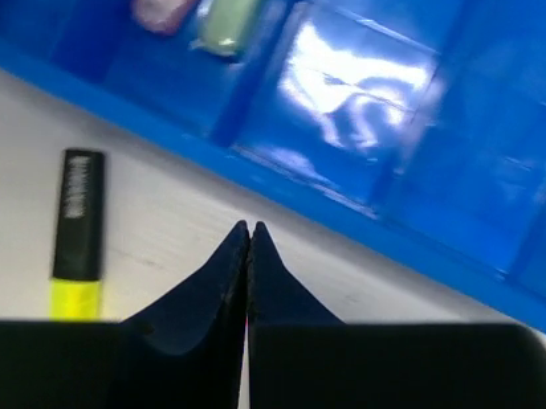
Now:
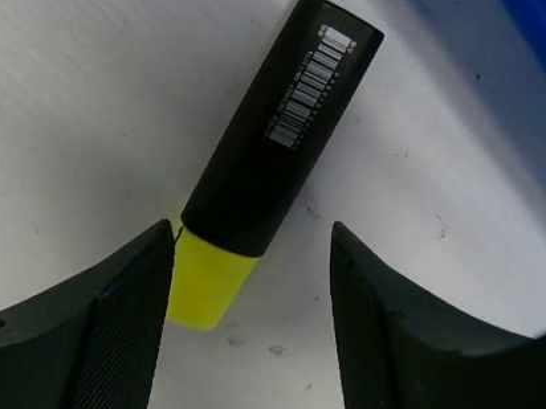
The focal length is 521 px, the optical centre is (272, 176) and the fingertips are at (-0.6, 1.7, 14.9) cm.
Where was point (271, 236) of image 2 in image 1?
[97, 268]
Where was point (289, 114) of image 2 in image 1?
[72, 201]
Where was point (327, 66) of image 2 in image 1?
[81, 173]
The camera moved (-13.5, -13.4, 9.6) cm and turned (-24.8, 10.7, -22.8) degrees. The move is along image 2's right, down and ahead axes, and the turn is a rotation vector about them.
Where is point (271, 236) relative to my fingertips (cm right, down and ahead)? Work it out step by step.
In image 1: (97, 268)
Lens distortion: small
With the camera's turn undone = (97, 268) rotated by (24.8, -10.7, 22.8) degrees = (-9, -68)
Disparity in y = -68 - 236 = -304 px
Pixels from centre = -68 - 176 = -244 px
Depth = (focal length · move down - pixels from centre · move ahead) / disparity = (521 · (-13.4) - (-244) · 9.6) / (-304) = (-6981.4 - (-2342.4)) / (-304) = -4639 / (-304) = 15.3 cm
Right of the camera = (x - centre x) · depth / focal length = (271 - 272) · 15.3 / 521 = 0.0 cm
Down from the camera = (y - centre y) · depth / focal length = (236 - 176) · 15.3 / 521 = 1.8 cm
From the fingertips = (right, down, depth) - fingertips = (0.0, 1.8, 15.3) - (-0.6, 1.7, 14.9) = (0.6, 0.1, 0.4) cm
Between the fingers? yes
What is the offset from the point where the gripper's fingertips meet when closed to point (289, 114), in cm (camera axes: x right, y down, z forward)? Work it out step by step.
In image 1: (72, 201)
Lens distortion: small
With the camera's turn undone = (72, 201) rotated by (24.8, -10.7, 22.8) degrees = (-23, -165)
Disparity in x = -23 - 289 = -312 px
Pixels from centre = -23 - 272 = -295 px
Depth = (focal length · move right - pixels from centre · move ahead) / disparity = (521 · (-13.5) - (-295) · 9.6) / (-312) = (-7033.5 - (-2832)) / (-312) = -4201.5 / (-312) = 13.5 cm
Right of the camera = (x - centre x) · depth / focal length = (289 - 272) · 13.5 / 521 = 0.4 cm
Down from the camera = (y - centre y) · depth / focal length = (114 - 176) · 13.5 / 521 = -1.6 cm
From the fingertips = (right, down, depth) - fingertips = (0.4, -1.6, 13.5) - (-0.6, 1.7, 14.9) = (1.0, -3.3, -1.4) cm
Between the fingers? no
